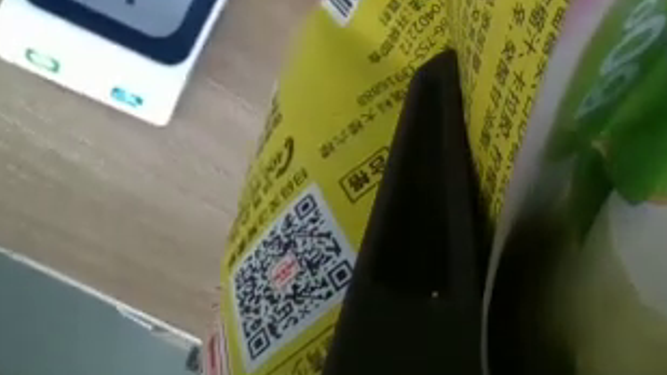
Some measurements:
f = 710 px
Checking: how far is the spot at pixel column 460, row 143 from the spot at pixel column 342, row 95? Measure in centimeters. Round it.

4

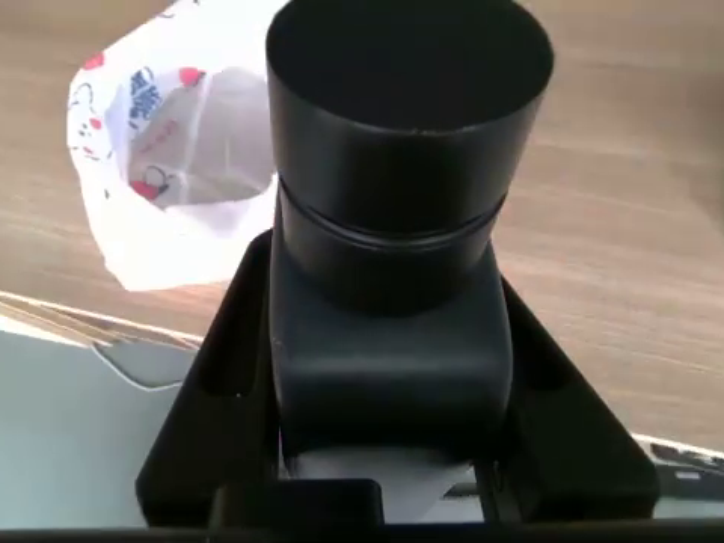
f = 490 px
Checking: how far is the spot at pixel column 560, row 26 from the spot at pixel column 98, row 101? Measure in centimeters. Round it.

45

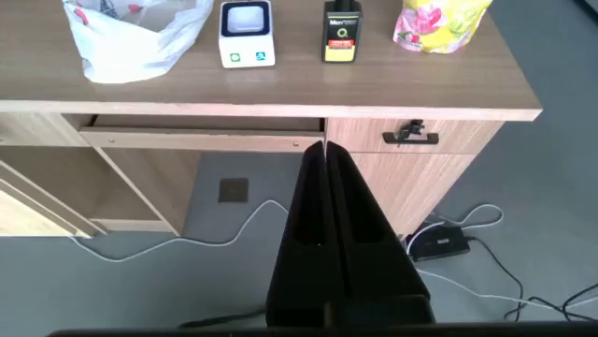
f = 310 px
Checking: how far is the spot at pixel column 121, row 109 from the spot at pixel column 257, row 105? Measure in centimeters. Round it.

22

